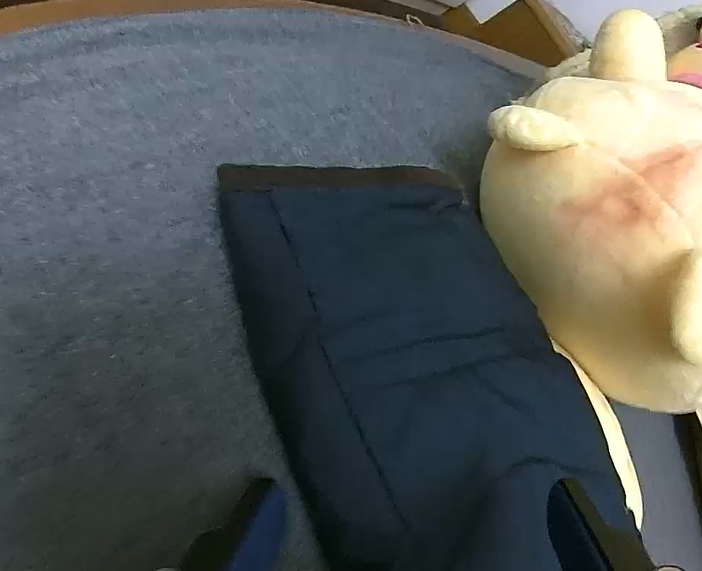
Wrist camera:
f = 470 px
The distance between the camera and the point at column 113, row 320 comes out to 10 cm.
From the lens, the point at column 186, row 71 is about 15 cm away.
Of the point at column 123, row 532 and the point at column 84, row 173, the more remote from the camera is the point at column 84, row 173.
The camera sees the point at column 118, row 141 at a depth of 13 cm.
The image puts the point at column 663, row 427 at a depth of 30 cm.
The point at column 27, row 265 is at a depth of 10 cm.
